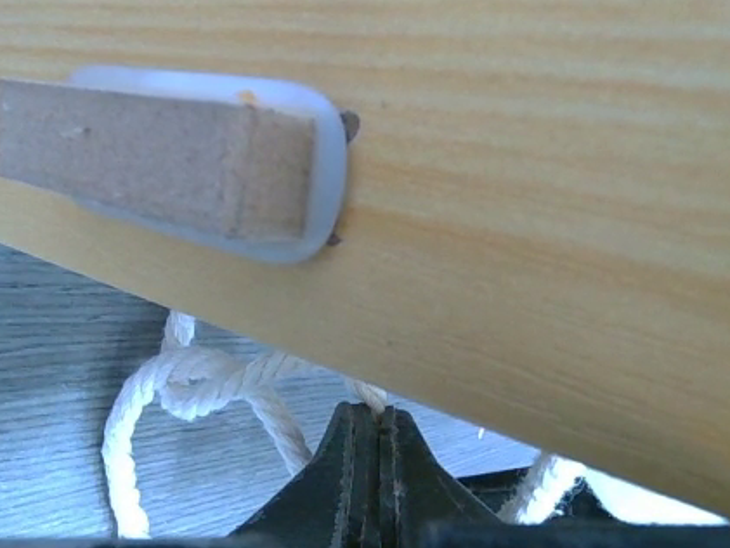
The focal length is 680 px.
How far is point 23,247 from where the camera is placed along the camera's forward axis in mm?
98

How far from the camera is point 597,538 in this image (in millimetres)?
32

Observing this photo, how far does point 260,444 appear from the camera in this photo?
0.195m

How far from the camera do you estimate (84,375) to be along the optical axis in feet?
0.478

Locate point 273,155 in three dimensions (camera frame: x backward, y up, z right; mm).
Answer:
(-66, 11, -9)

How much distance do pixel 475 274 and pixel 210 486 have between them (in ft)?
0.459

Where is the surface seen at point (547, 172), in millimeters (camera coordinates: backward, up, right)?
(-62, 9, 16)

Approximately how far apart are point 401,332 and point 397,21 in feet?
0.100

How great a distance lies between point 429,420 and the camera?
264mm

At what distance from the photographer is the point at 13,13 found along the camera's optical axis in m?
0.094

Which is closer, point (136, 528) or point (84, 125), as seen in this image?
point (84, 125)

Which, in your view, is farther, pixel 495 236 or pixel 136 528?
pixel 136 528

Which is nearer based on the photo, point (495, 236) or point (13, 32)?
point (495, 236)

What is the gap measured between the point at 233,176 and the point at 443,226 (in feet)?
0.067

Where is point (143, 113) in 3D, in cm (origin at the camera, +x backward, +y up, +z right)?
(-7.0, 1.6, -2.2)

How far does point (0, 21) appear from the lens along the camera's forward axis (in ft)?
0.312

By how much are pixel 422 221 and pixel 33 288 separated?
0.096 m

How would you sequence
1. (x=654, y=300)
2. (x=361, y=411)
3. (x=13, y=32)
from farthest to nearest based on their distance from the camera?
1. (x=361, y=411)
2. (x=13, y=32)
3. (x=654, y=300)

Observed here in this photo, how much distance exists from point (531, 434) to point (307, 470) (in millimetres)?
44

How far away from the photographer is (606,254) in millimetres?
59

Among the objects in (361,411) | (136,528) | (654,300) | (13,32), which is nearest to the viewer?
(654,300)

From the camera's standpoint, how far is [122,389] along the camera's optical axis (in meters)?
0.151

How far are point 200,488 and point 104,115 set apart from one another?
0.130 metres
